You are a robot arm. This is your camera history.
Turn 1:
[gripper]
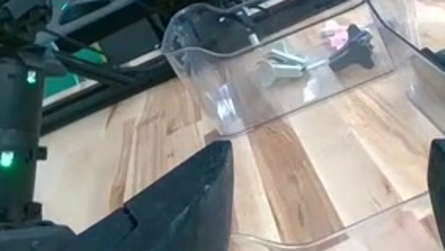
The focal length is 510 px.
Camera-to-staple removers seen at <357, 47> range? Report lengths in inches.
18.9 in
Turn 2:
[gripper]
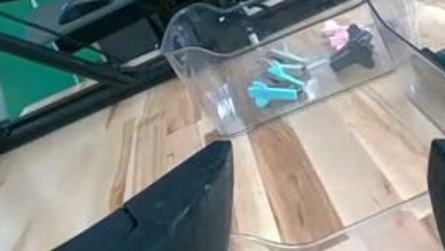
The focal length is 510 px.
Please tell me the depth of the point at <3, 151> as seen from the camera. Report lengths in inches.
31.2 in
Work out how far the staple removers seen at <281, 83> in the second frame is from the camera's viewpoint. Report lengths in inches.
19.7 in
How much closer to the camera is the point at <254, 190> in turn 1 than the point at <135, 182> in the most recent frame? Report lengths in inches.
4.1 in
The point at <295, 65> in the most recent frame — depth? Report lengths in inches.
19.3 in
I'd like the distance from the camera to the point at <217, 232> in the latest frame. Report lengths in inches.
3.6 in
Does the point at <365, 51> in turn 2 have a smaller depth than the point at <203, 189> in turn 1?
Nope
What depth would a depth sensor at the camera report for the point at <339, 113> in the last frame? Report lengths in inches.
18.5 in
